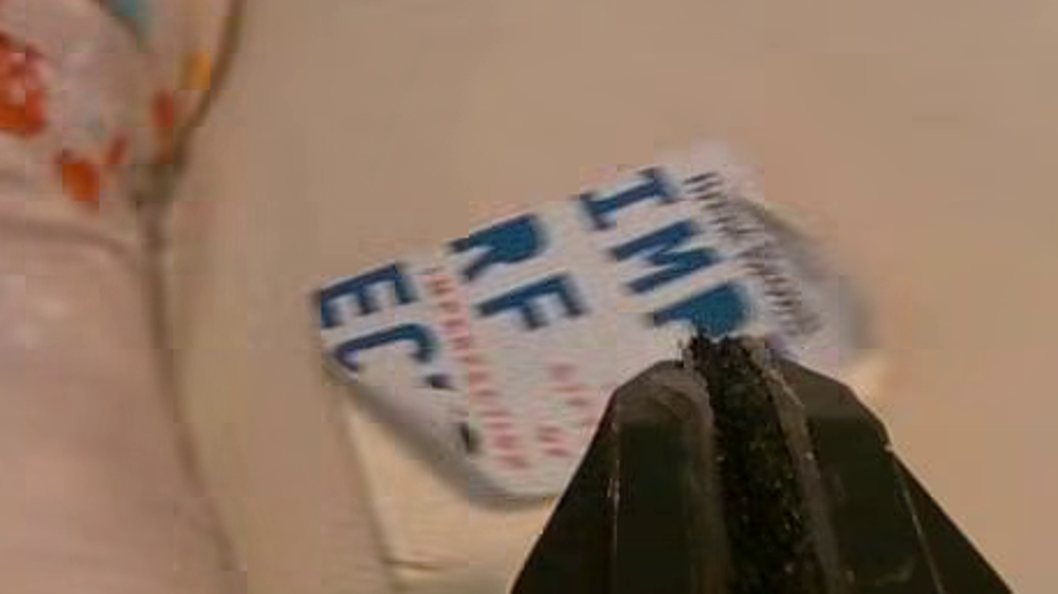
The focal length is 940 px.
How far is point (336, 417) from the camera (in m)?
0.36
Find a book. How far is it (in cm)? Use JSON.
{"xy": [571, 313], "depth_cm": 36.4}
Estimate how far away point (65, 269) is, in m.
0.30
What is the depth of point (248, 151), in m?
0.42
